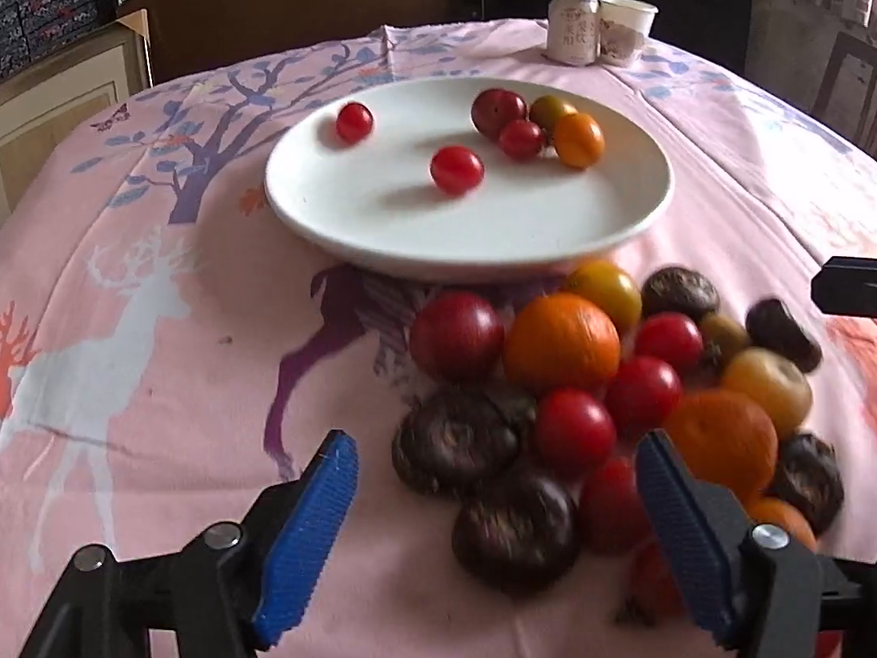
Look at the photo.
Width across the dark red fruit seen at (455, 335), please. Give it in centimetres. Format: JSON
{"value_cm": 3.6}
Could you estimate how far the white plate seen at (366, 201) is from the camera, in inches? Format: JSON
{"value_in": 11.6}
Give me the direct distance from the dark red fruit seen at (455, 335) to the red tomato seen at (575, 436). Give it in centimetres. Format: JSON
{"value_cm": 5.9}
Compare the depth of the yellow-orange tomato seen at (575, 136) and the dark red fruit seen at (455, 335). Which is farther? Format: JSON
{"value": "yellow-orange tomato"}
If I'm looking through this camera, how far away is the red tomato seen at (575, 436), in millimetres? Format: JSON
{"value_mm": 165}
